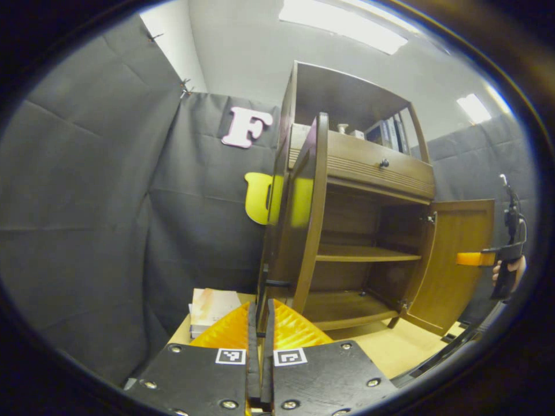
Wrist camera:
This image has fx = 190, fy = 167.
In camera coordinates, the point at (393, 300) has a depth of 60.0 cm.
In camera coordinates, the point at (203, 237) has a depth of 90.2 cm.
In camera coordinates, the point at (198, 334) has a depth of 38.0 cm.
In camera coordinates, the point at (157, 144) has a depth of 77.7 cm.
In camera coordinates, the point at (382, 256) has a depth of 52.7 cm.
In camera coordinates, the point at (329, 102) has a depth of 79.0 cm.
